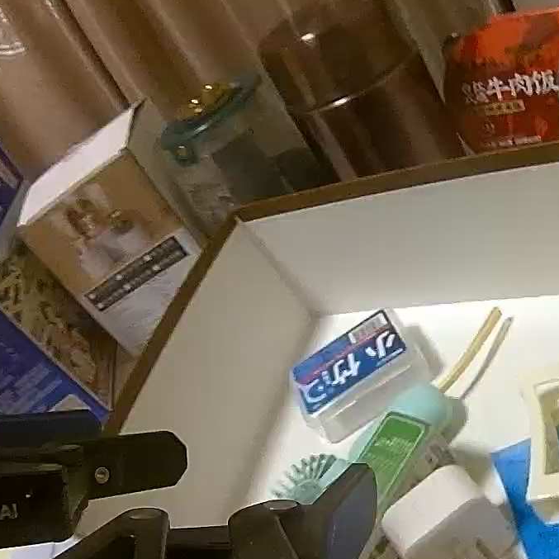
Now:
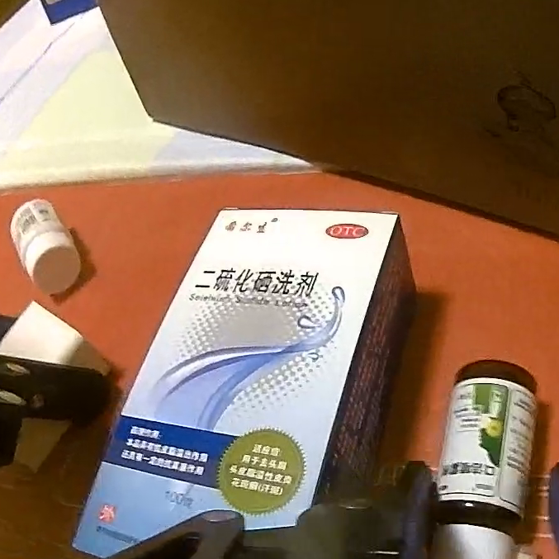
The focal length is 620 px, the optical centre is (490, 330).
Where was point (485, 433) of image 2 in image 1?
out of view
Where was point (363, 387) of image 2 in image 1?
out of view
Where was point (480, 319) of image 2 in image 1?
out of view
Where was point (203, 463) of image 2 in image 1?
out of view
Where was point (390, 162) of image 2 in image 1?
out of view
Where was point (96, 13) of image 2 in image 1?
hidden
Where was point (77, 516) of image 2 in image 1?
out of view
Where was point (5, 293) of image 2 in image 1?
out of view
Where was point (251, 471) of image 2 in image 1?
out of view
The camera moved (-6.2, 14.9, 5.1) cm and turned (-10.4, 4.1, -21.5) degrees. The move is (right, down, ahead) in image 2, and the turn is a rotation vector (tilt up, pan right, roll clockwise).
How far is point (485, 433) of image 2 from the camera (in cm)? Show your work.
Match in image 1: out of view, so can't triangulate
Depth ~ 14.1 cm
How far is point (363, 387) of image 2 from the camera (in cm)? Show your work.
Match in image 1: out of view, so can't triangulate
Depth ~ 16.4 cm
